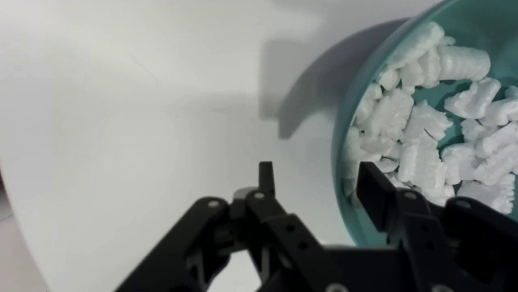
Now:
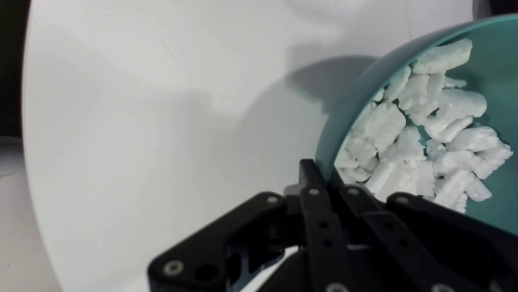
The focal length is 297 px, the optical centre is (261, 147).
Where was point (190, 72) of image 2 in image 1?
[171, 88]
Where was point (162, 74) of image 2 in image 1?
[139, 94]
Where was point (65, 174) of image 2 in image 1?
[58, 219]
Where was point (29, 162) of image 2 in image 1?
[17, 211]
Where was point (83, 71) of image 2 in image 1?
[52, 105]
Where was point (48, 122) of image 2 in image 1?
[27, 166]
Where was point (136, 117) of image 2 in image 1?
[121, 147]
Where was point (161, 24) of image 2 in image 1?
[128, 37]
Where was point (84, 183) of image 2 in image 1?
[80, 225]
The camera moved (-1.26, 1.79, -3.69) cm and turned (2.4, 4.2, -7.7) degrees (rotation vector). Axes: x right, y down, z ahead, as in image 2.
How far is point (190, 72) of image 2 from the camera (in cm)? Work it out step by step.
In image 1: (171, 88)
Lens distortion: small
Corrected for the turn = (171, 88) rotated by (-2.4, -4.2, 7.7) degrees = (156, 86)
Shift in x = 156 - 190 = -34 px
Pixels from centre = 156 - 261 = -105 px
Depth = (focal length · move right - pixels from centre · move ahead) / shift = (297 · (-1.26) - (-105) · (-3.69)) / (-34) = (-374.22 - 387.45) / (-34) = -761.67 / (-34) = 22.4 cm
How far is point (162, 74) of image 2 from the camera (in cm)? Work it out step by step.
In image 1: (139, 94)
Lens distortion: small
Corrected for the turn = (139, 94) rotated by (-2.4, -4.2, 7.7) degrees = (122, 88)
Shift in x = 122 - 162 = -40 px
Pixels from centre = 122 - 261 = -139 px
Depth = (focal length · move right - pixels from centre · move ahead) / shift = (297 · (-1.26) - (-139) · (-3.69)) / (-40) = (-374.22 - 512.91) / (-40) = -887.13 / (-40) = 22.2 cm
